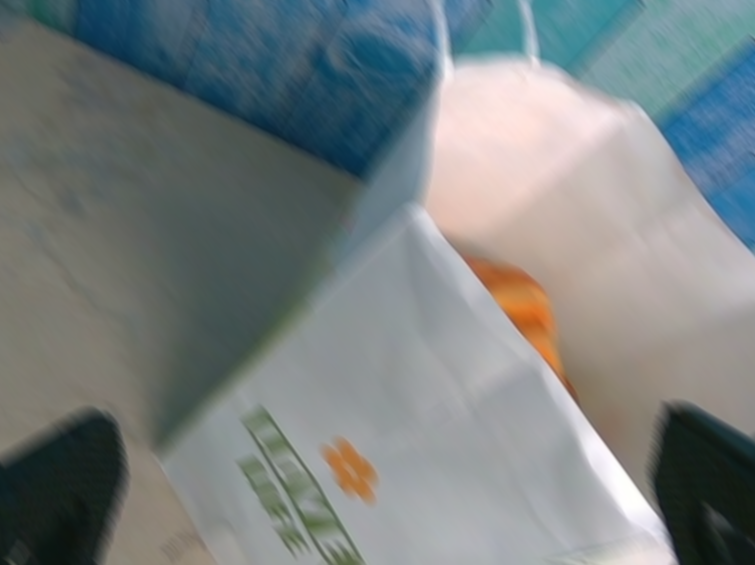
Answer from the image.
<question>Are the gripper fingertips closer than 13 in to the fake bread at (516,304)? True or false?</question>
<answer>True.</answer>
